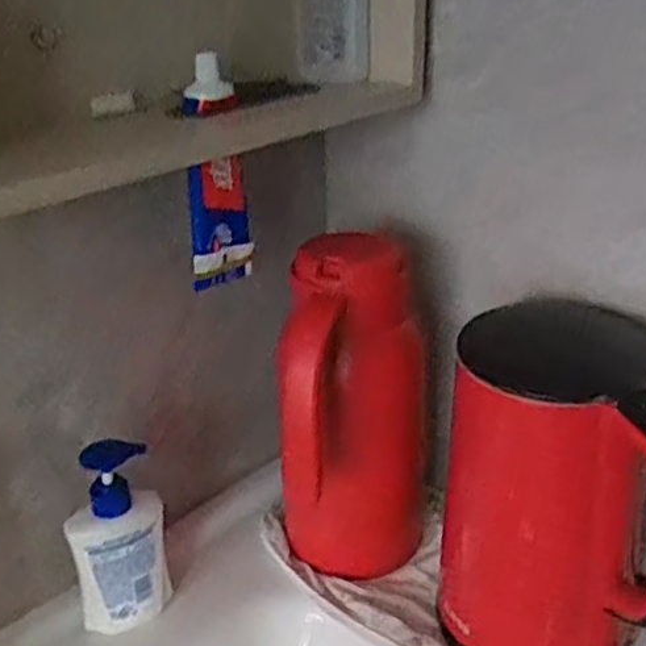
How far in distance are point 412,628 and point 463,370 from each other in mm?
242

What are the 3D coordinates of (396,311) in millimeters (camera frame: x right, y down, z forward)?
(60, -10, 658)

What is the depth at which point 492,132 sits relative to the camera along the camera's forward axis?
0.68 metres

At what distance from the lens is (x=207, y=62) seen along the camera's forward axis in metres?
0.58

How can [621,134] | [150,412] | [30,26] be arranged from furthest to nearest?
[150,412], [621,134], [30,26]

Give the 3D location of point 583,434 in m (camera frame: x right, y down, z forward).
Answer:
(0.166, 0.071, 0.524)

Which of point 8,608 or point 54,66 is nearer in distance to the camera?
point 54,66

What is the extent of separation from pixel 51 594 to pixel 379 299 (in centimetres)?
37.4

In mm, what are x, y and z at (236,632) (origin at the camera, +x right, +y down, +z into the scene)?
(-77, 275, 723)

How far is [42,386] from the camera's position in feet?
2.18

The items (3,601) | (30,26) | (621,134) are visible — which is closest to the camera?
(30,26)

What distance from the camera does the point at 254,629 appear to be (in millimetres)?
725

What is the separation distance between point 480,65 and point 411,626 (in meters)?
0.44

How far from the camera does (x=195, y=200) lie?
600 mm

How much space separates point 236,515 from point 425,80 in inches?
17.37

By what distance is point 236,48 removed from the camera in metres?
0.77

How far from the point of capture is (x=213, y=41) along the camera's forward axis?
2.572 ft

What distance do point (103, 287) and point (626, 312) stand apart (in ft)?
1.34

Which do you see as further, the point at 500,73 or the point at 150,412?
the point at 150,412

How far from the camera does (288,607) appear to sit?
2.409 feet

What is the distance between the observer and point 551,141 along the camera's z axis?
643mm

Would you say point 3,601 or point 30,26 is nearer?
point 30,26

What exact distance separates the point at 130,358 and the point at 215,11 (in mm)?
338
